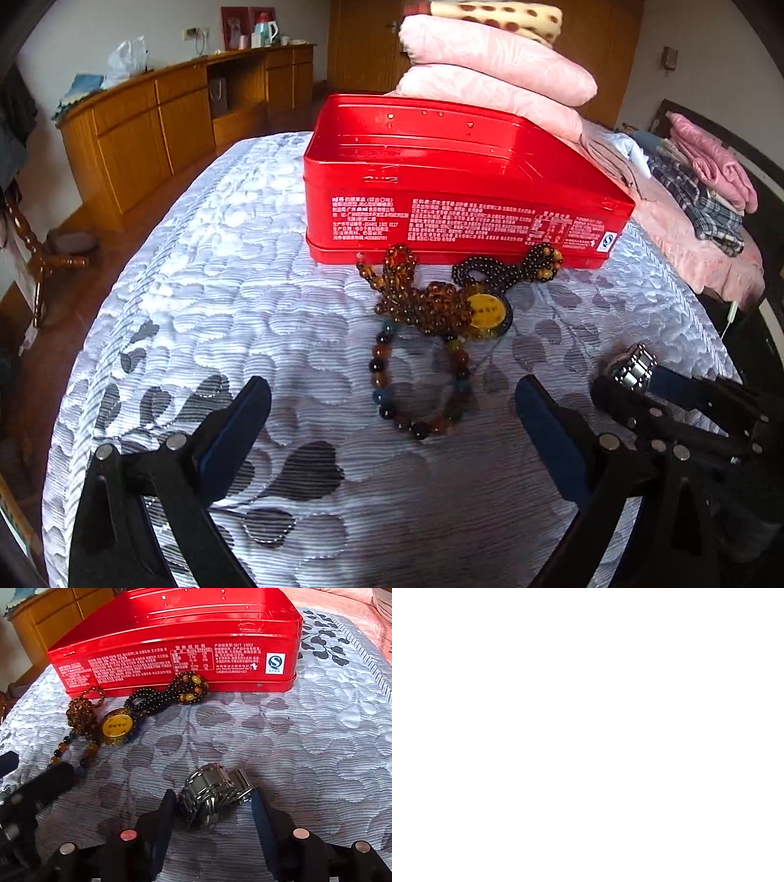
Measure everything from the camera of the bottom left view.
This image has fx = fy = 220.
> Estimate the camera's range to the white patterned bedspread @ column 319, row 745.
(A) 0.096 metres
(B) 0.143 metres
B
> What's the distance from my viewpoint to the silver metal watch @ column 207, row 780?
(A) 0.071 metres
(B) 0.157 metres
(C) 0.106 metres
C
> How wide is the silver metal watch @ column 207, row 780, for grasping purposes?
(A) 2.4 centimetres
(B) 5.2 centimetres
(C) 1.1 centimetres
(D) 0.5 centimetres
A
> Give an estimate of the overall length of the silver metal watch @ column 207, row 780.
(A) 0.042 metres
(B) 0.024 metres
A
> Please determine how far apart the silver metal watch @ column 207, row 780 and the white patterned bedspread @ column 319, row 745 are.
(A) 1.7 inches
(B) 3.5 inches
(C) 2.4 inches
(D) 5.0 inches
B
